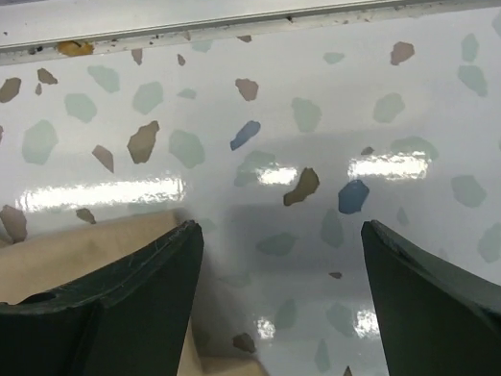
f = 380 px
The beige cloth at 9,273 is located 11.4 centimeters from the end effector's fingertips.
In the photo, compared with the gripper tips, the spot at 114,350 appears lower.
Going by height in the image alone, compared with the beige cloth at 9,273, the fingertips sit higher.
